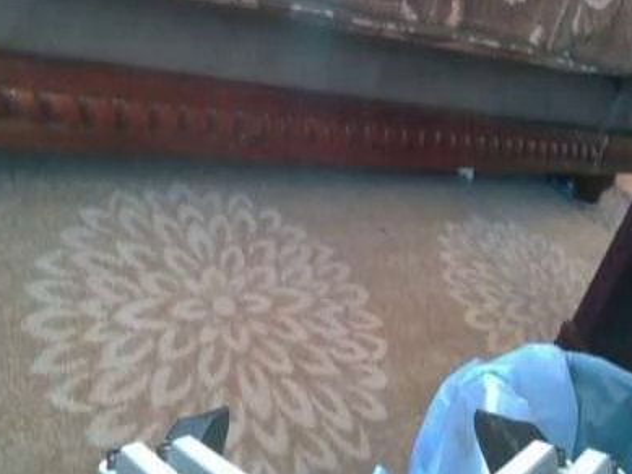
1. How far back from the lens is point x=385, y=182?
1066 millimeters
2. What's the as-the-crow-flies distance from point x=481, y=331 to point x=346, y=52?
385 millimeters
3. Is point x=554, y=77 nearer to the point the photo was taken from than point x=346, y=52? Write 1 for yes and 0 for no.
0
4. Estimate depth: point x=21, y=94.
606 millimeters
5. Say the depth of point x=593, y=333.
735 millimeters
6. how far between point x=554, y=77 and point x=385, y=182
369 millimeters
